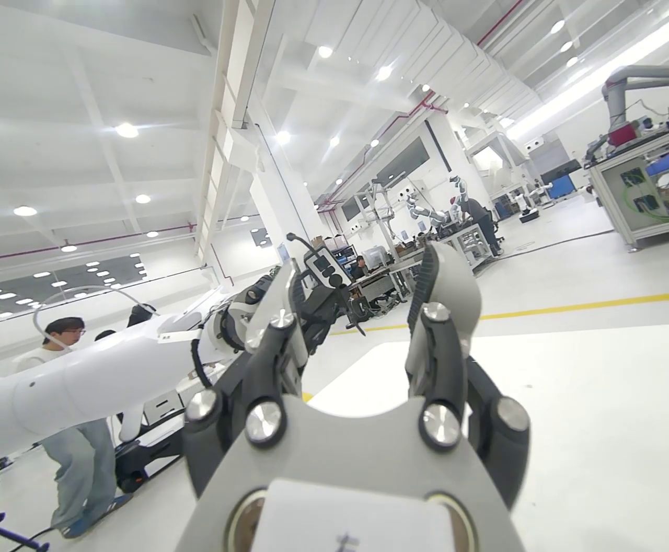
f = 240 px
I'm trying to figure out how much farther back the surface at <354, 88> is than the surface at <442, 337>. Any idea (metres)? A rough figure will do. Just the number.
3.8
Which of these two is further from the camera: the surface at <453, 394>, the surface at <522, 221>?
surface at <522, 221>
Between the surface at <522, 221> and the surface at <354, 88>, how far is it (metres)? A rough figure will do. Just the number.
4.9
